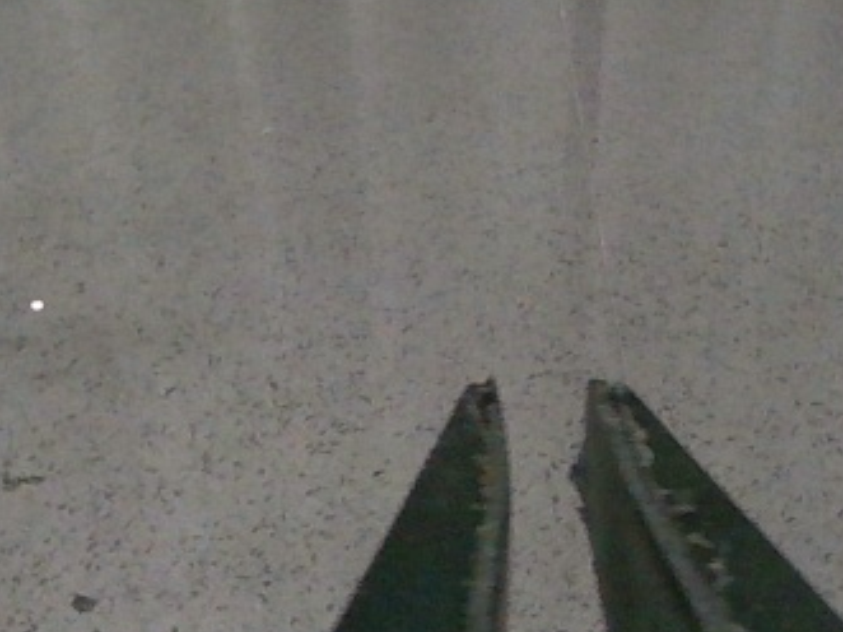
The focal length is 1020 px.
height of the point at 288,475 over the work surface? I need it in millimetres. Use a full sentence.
Relative to the work surface, the height of the point at 288,475 is 0 mm.
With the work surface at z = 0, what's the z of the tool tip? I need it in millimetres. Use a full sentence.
To bring its tips level with the work surface, the hand must descend 160 mm.
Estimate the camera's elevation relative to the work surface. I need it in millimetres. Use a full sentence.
The camera is 230 mm above the work surface.
